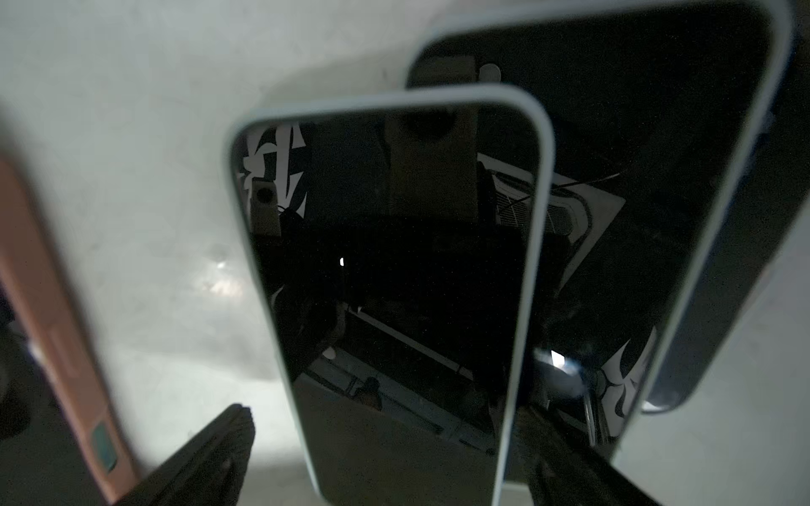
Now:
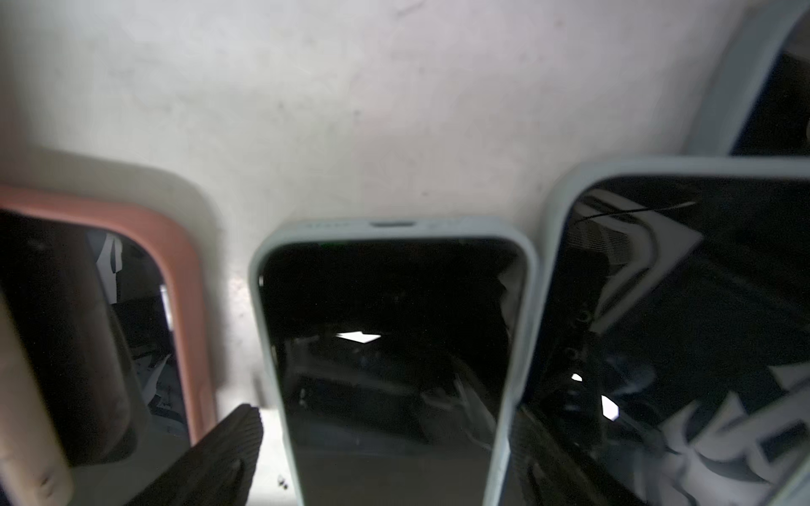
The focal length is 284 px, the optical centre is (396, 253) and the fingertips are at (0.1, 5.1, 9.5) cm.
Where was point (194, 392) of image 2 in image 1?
[48, 337]
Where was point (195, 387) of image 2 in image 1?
[46, 329]
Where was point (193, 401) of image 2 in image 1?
[50, 350]
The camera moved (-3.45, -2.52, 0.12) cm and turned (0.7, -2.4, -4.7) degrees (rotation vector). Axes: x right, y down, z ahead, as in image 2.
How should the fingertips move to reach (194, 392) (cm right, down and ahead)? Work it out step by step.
In image 1: (48, 337)
Lens distortion: small
Corrected for the turn = (48, 337) rotated by (-0.7, 2.4, 4.7) degrees = (70, 310)
Parallax in x = 70 - 194 = -124 px
Pixels from centre = 70 - 396 = -326 px
Depth = (focal length × move right - pixels from centre × move ahead) / parallax = (284 × (-3.45) - (-326) × 0.12) / (-124) = (-979.8 - (-39.12)) / (-124) = -940.68 / (-124) = 7.6 cm
Right of the camera ≈ -5.4 cm
Down from the camera ≈ 3.5 cm
From the fingertips = (right, down, depth) - fingertips = (-5.4, 3.5, 7.6) - (0.1, 5.1, 9.5) = (-5.5, -1.6, -1.9) cm
Between the fingers? no
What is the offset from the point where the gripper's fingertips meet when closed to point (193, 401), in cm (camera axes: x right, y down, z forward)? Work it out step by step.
In image 1: (50, 350)
Lens distortion: small
Corrected for the turn = (50, 350) rotated by (-0.7, 2.4, 4.7) degrees = (71, 322)
Parallax in x = 71 - 193 = -122 px
Pixels from centre = 71 - 396 = -325 px
Depth = (focal length × move right - pixels from centre × move ahead) / parallax = (284 × (-3.45) - (-325) × 0.12) / (-122) = (-979.8 - (-39)) / (-122) = -940.8 / (-122) = 7.7 cm
Right of the camera ≈ -5.5 cm
Down from the camera ≈ 3.7 cm
From the fingertips = (right, down, depth) - fingertips = (-5.5, 3.7, 7.7) - (0.1, 5.1, 9.5) = (-5.6, -1.4, -1.8) cm
Between the fingers? no
